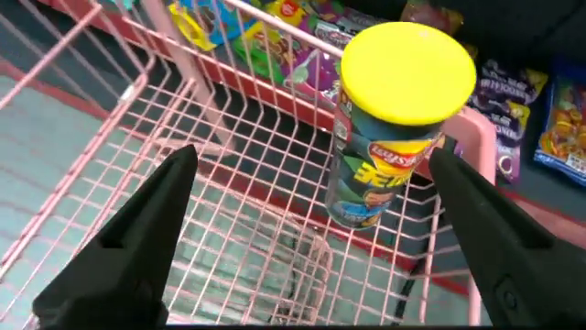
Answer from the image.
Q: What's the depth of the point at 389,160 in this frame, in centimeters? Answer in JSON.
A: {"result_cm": 18.8}
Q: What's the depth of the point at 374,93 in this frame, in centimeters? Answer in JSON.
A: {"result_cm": 15.6}
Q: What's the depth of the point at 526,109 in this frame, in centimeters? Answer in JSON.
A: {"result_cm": 51.4}
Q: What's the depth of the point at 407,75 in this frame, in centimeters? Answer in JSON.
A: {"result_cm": 16.0}
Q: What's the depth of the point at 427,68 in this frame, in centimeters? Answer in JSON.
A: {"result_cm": 16.2}
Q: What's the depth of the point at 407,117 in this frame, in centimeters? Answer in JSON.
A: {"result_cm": 15.0}
